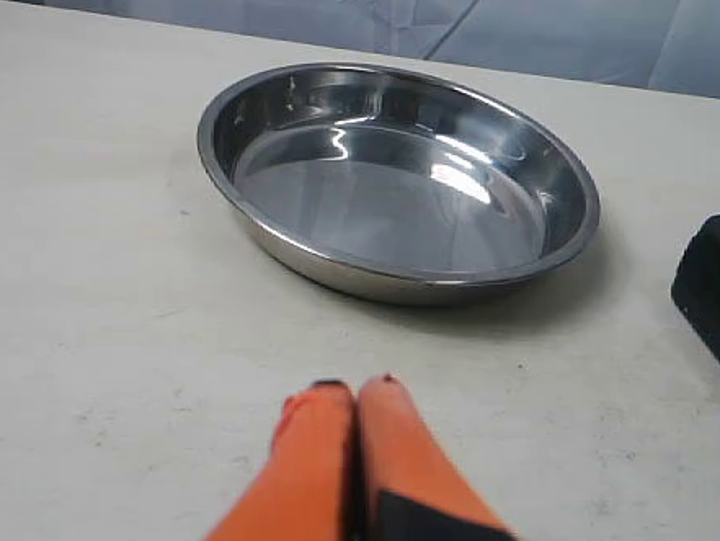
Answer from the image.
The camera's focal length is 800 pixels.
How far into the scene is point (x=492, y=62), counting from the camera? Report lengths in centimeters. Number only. 77.7
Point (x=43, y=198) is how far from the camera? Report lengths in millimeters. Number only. 430
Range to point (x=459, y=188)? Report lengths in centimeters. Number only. 52.1
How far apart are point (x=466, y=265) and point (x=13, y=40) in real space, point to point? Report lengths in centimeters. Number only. 36.4
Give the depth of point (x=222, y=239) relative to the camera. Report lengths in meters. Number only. 0.432
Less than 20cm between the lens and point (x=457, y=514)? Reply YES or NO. YES
